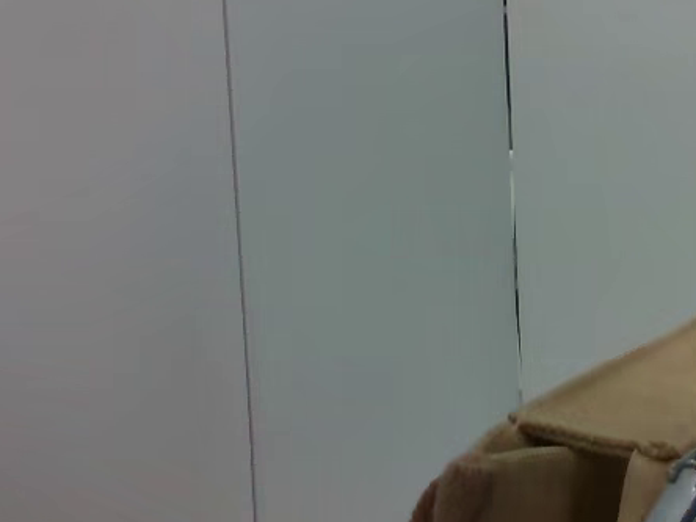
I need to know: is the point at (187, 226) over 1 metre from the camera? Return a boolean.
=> False
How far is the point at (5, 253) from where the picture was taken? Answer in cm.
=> Roughly 43.1 centimetres from the viewpoint.
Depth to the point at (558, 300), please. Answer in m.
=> Roughly 0.892 metres from the viewpoint.
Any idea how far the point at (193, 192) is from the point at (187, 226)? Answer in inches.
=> They're about 0.8 inches apart.
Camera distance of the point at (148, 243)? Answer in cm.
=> Looks like 50.2 centimetres.
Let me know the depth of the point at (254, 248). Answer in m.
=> It's about 0.576 metres away.
